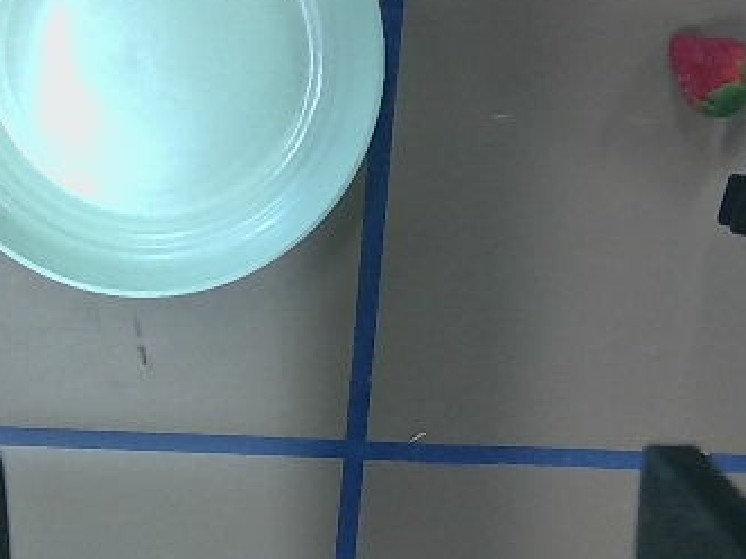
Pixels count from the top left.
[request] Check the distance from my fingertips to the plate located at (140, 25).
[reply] 30.8 cm.
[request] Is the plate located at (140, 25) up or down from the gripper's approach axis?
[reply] Up.
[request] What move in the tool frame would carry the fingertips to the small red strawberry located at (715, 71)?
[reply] 17.0 cm right; 4.1 cm up; 28.1 cm forward.
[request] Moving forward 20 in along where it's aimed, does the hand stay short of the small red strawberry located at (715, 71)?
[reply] No.
